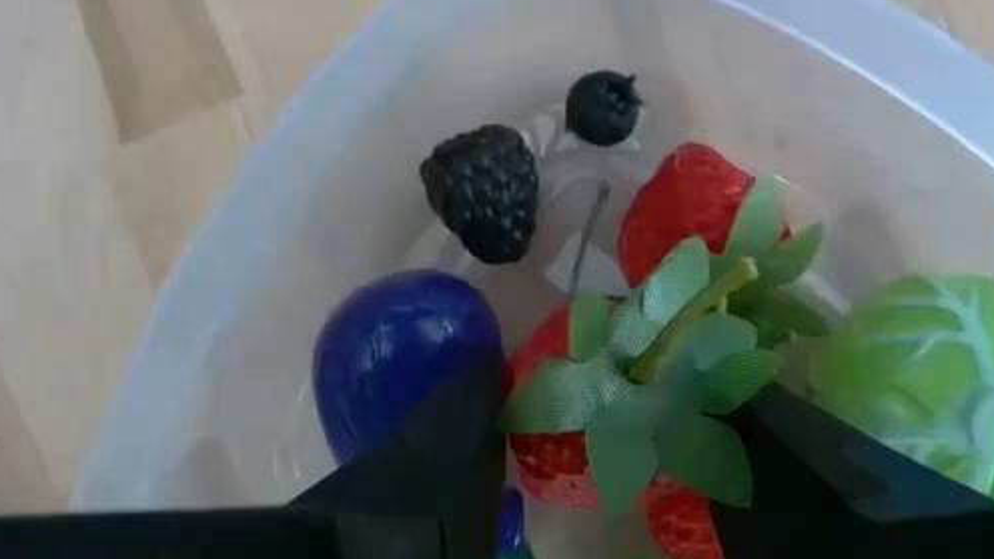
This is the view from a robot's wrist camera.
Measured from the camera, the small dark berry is 0.133 m away.
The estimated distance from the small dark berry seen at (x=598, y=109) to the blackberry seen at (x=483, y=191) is 0.030 m.
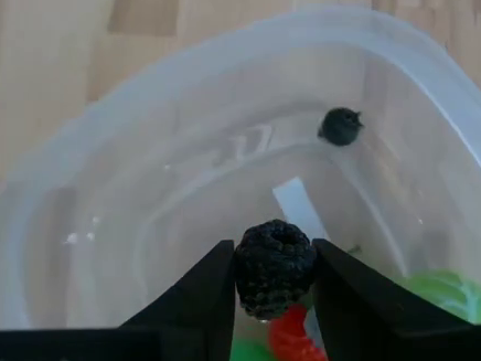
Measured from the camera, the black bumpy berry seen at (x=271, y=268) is 0.089 m away.
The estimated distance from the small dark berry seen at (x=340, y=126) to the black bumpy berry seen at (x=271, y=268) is 0.076 m.
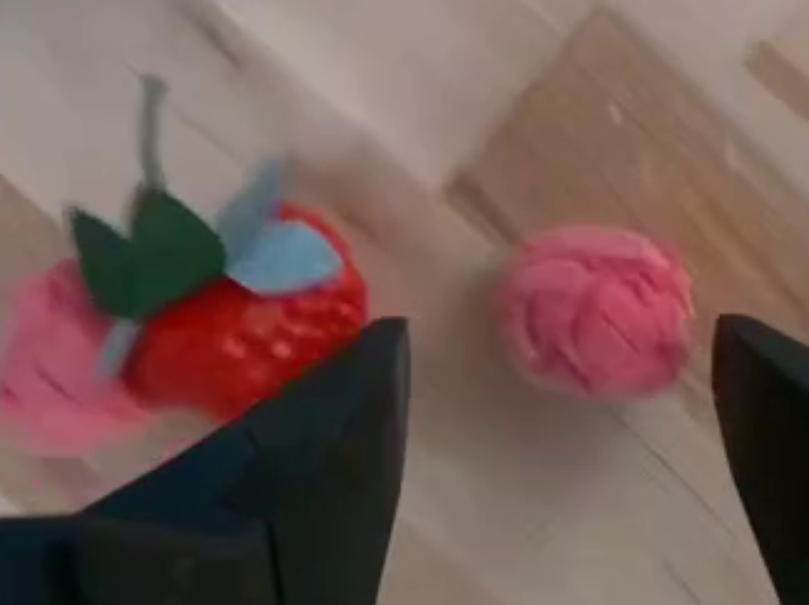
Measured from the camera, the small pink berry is 0.108 m away.
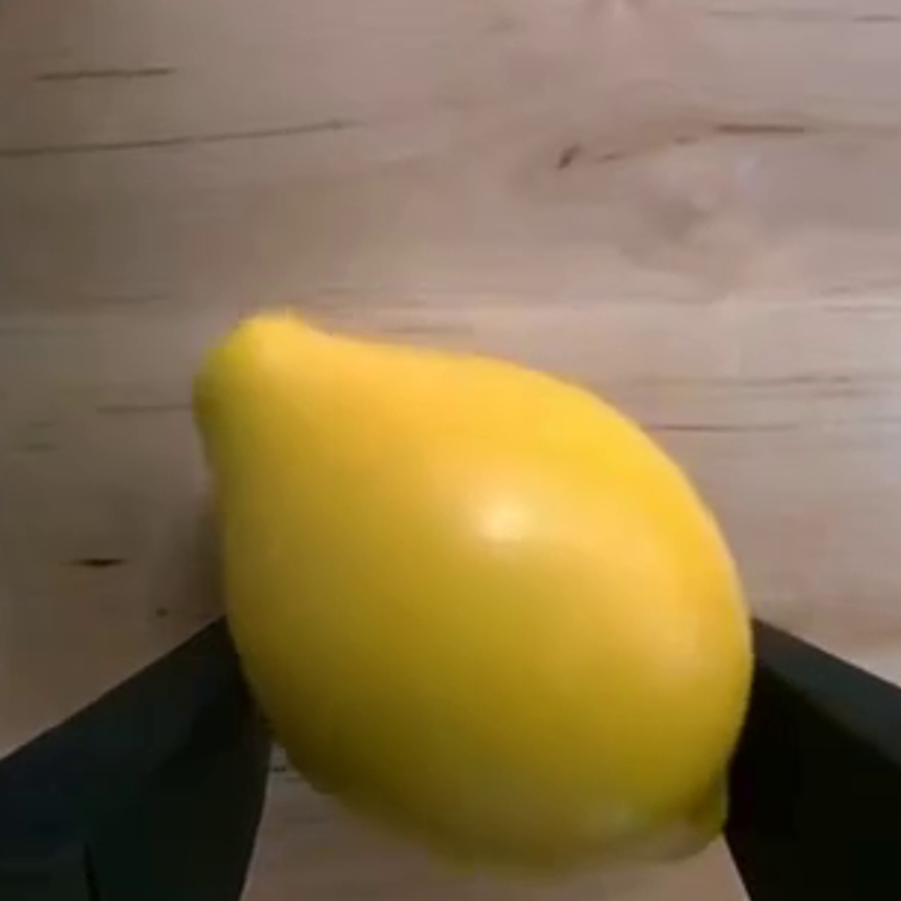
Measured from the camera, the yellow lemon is 0.071 m away.
